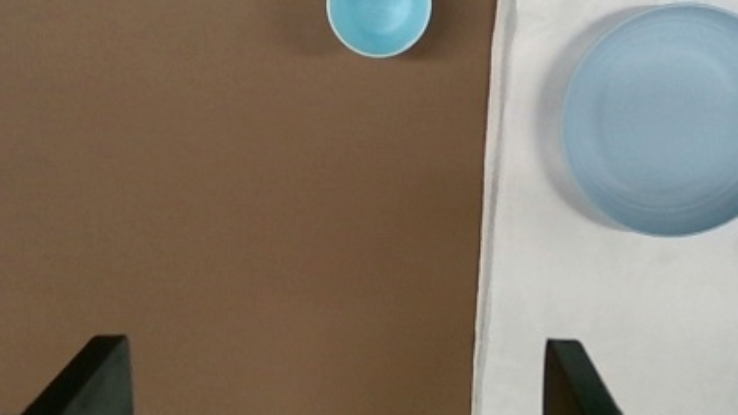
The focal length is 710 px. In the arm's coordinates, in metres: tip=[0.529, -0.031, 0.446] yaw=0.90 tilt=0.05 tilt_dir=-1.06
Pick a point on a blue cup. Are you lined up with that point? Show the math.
Blue cup: at (376, 2)
Going straight down, the gripper lands at: (379, 118)
Error right in the picture ≈ 0.001 m
Error up in the picture ≈ 0.099 m
Picture right, in the arm's axes = (cos(yaw), sin(yaw)) = (cos(0.90), sin(0.90)) = (0.622, 0.783)
Picture up, in the arm's axes = (-sin(yaw), cos(yaw)) = (-0.783, 0.622)
Move = error right * picture right + error up * picture up = 0.001 * (0.622, 0.783) + 0.099 * (-0.783, 0.622) = (-0.077, 0.062) m
New position = tip + move = (0.529, -0.031) + (-0.077, 0.062) = (0.452, 0.031) m
Length of the move = sqrt((-0.077)^2 + 0.062^2) = 0.099 m
Lined up (within 0.02 m)? 0.099 >= 0.02, so no
